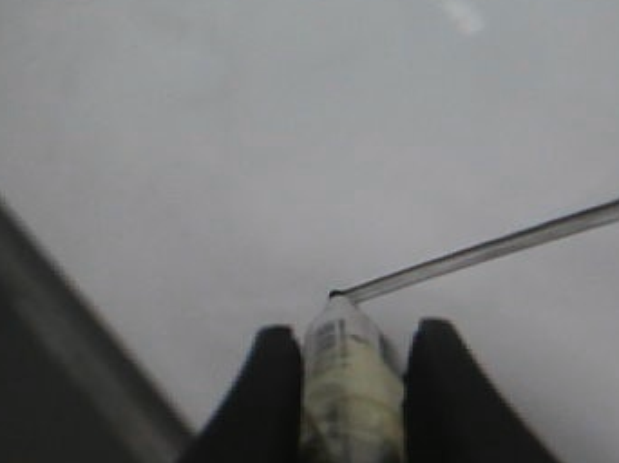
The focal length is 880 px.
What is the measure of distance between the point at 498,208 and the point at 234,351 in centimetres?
7.1

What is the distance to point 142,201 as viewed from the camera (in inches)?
8.40

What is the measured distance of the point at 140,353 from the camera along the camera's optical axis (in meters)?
0.217

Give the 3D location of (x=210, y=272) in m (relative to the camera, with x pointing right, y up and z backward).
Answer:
(-0.022, -0.009, -0.202)

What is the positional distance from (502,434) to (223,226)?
0.119 m

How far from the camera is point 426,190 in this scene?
16.7 cm

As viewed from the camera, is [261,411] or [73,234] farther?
[73,234]

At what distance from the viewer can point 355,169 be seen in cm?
17.6

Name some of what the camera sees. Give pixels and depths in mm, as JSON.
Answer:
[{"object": "marker", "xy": [350, 377], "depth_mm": 101}]

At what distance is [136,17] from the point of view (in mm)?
210

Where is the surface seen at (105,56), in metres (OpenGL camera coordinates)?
(-0.050, 0.043, -0.218)

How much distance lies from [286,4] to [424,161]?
0.154ft

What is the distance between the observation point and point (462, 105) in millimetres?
161

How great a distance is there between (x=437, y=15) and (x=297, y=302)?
66 mm

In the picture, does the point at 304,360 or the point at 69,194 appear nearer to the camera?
the point at 304,360

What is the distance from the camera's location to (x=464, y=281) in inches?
6.43

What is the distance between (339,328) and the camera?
4.33 inches

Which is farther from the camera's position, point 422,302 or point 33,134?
point 33,134
